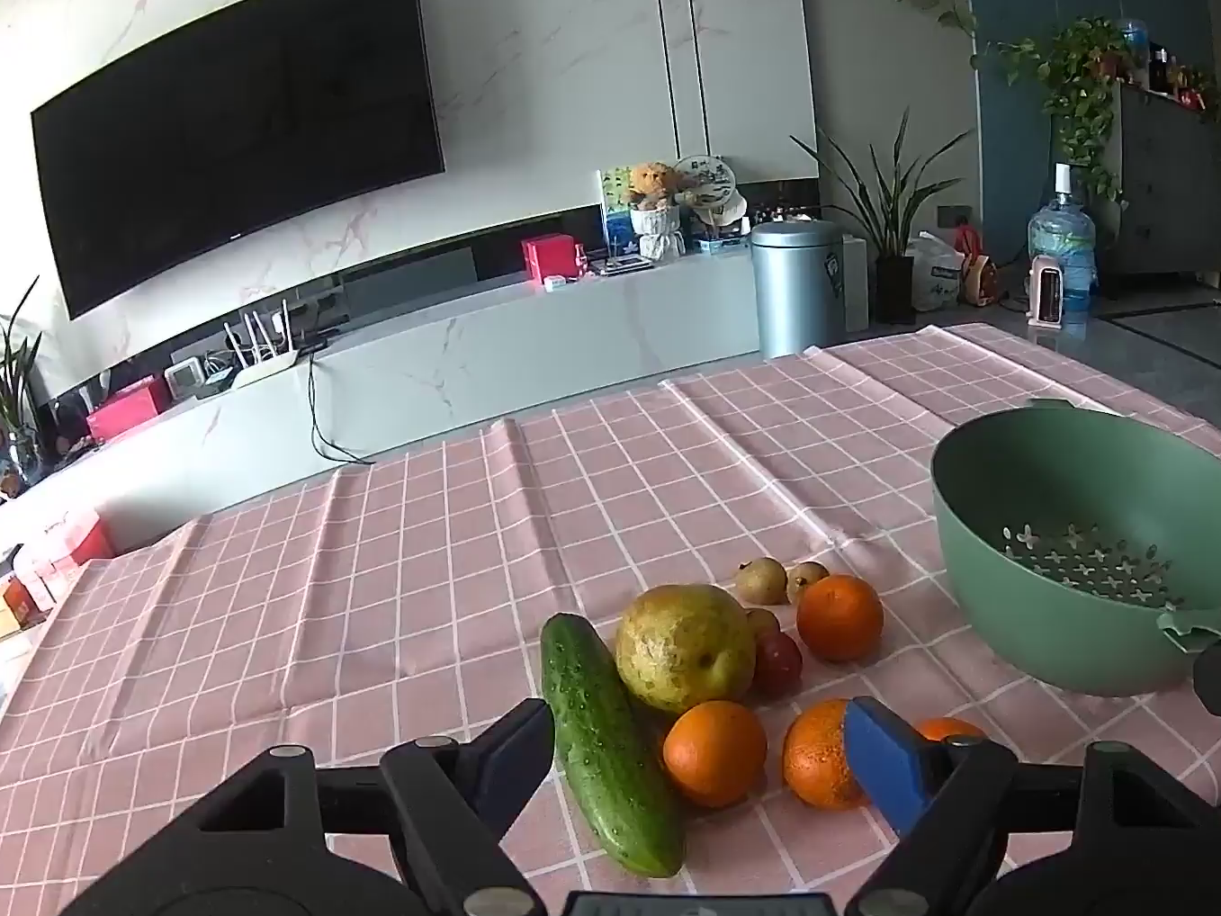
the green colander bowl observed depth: 36 centimeters
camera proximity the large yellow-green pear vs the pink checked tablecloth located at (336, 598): the large yellow-green pear
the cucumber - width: 4 centimeters
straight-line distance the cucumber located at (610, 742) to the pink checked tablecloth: 28 centimeters
